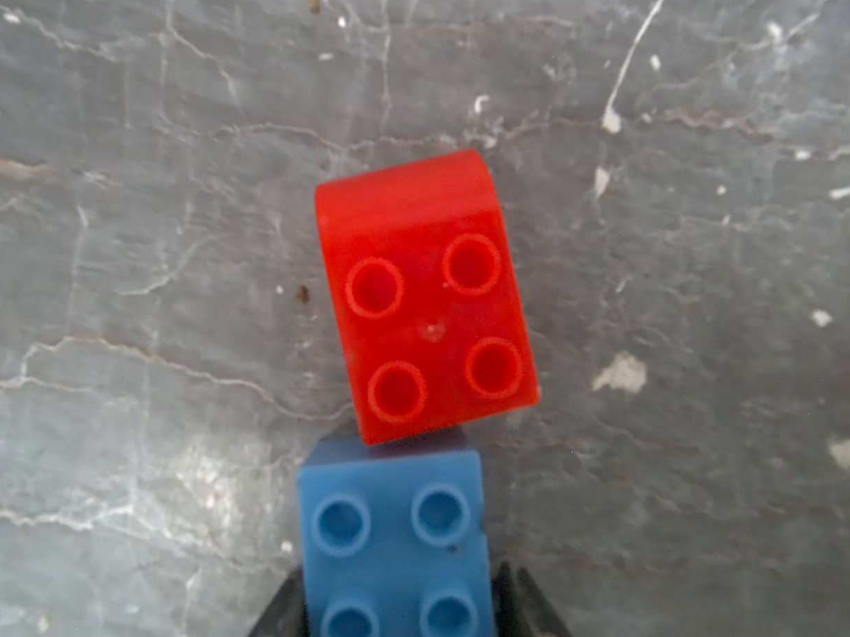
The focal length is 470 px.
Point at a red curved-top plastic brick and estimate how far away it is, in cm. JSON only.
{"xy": [420, 273], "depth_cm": 7.7}
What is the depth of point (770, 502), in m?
0.099
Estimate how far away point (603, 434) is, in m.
0.098
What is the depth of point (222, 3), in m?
0.096
